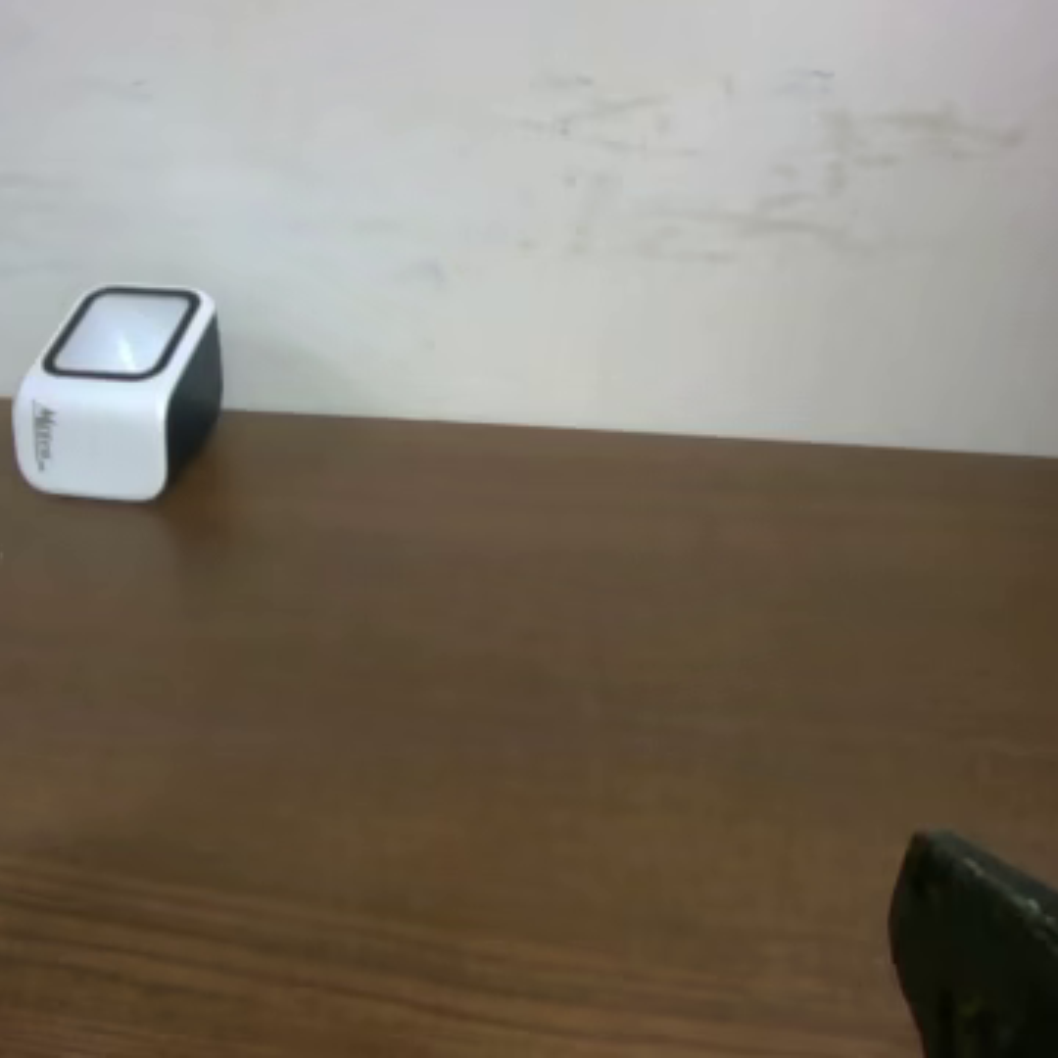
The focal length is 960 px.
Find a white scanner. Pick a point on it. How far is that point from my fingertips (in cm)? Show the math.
Where the fingertips would meet: at (424, 875), depth ~ 9.5 cm
White scanner: at (121, 395), depth ~ 51.4 cm
Forward = object depth - fingertip depth = 51.4 - 9.5 = 41.9 cm
Right of the fingertips ~ -16.4 cm
Down from the fingertips ~ -10.5 cm
Distance = sqrt(forward**2 + right**2 + down**2) = sqrt(41.9**2 + (-16.4)**2 + (-10.5)**2) = 46.2 cm
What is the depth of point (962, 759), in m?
0.357
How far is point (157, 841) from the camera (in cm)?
32.0
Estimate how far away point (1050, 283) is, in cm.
54.5
